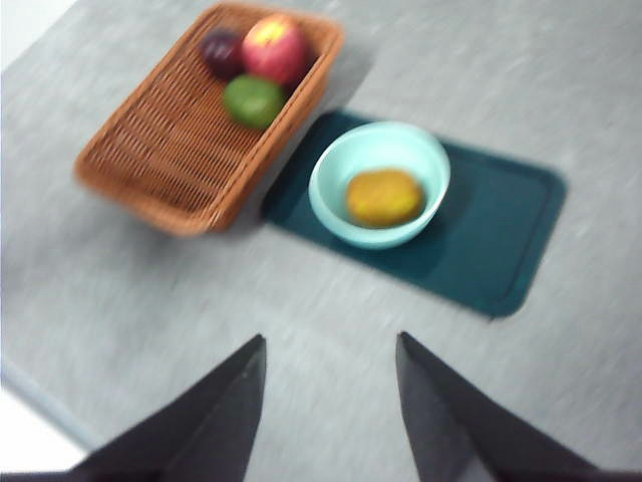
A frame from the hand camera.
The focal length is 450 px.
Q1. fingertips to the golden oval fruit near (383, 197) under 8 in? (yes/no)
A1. no

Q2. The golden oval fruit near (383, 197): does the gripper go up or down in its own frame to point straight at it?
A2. down

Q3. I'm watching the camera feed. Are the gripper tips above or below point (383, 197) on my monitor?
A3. below

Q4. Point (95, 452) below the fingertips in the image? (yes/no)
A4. yes

